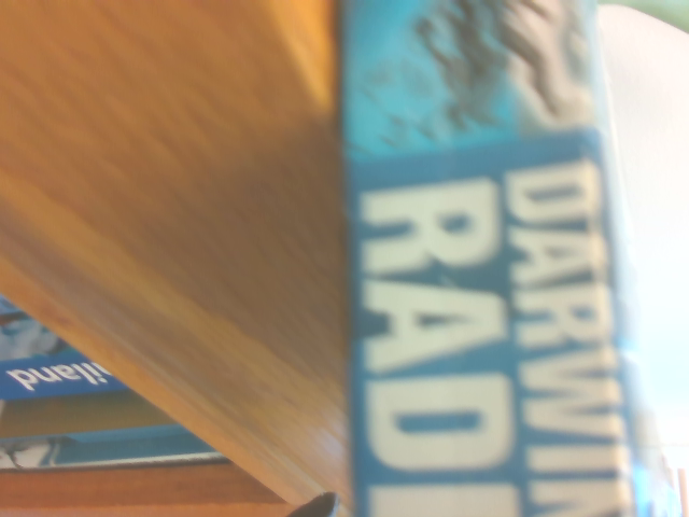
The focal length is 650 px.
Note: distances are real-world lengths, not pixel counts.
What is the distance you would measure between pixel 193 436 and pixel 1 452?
12.1 centimetres

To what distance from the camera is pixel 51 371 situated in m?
0.318

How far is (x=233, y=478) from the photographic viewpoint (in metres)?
0.301

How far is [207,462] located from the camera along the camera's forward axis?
310mm

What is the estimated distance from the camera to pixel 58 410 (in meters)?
0.342

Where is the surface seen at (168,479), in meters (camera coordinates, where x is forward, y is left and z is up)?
(0.313, 0.084, -0.109)

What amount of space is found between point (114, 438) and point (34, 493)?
2.10 inches

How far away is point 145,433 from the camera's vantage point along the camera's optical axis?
324mm

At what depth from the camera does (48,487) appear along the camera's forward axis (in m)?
0.337

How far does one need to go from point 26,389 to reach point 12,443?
41mm

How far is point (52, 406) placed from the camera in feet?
1.134

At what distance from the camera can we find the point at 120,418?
1.067 feet

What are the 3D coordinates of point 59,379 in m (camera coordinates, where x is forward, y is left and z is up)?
(0.323, 0.140, -0.063)

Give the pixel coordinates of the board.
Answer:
(172, 215)
